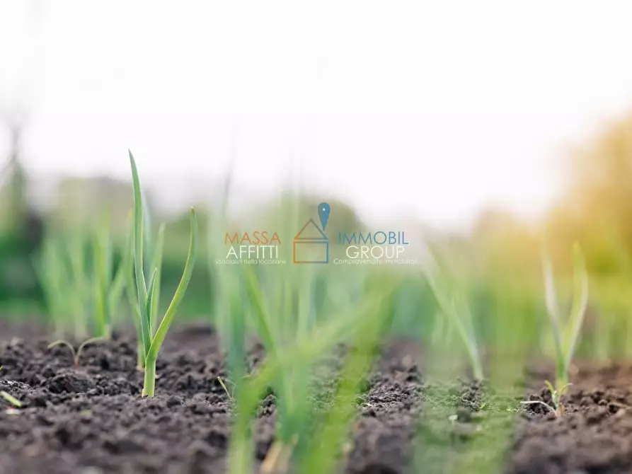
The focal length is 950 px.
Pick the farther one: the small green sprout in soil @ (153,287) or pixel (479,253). pixel (479,253)
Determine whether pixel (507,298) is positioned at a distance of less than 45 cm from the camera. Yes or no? no
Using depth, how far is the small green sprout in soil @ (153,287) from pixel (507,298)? 291 mm
